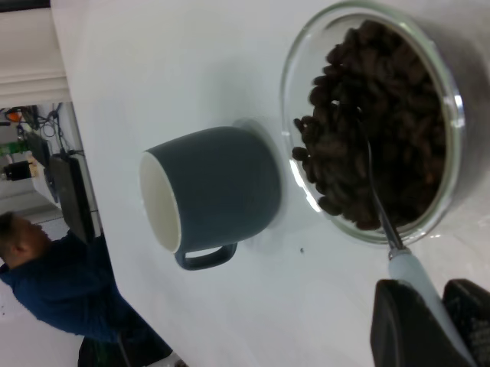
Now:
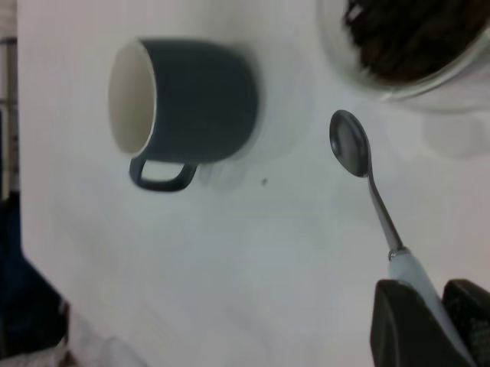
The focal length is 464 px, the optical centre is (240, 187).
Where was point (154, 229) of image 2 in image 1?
[216, 287]
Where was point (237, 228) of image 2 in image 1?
[287, 292]
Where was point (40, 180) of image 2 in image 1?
[117, 235]
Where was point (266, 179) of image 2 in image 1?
[302, 248]
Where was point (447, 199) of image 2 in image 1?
hidden
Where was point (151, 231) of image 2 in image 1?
[215, 288]
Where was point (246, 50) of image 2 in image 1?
[258, 125]
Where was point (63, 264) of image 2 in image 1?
[151, 311]
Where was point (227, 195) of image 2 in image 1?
[272, 260]
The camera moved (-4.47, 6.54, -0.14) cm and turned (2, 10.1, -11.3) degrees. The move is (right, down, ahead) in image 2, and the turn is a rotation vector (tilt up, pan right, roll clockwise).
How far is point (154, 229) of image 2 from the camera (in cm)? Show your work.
Same point in image 1: (216, 287)
Lens distortion: small
With the camera's turn undone = (216, 287) rotated by (-2, -10.1, 11.3) degrees = (111, 292)
Disparity in y = 292 - 229 = 63 px
Pixels from centre = 292 - 187 = 105 px
Depth = (focal length * move down - pixels from centre * move ahead) / disparity = (464 * 6.54 - 105 * (-0.14)) / 63 = (3034.56 - (-14.7)) / 63 = 3049.26 / 63 = 48.4 cm
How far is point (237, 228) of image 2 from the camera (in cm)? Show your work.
Same point in image 1: (287, 292)
Lens distortion: small
With the camera's turn undone = (287, 292) rotated by (-2, -10.1, 11.3) degrees = (182, 308)
Disparity in y = 308 - 228 = 80 px
Pixels from centre = 308 - 187 = 121 px
Depth = (focal length * move down - pixels from centre * move ahead) / disparity = (464 * 6.54 - 121 * (-0.14)) / 80 = (3034.56 - (-16.94)) / 80 = 3051.5 / 80 = 38.1 cm
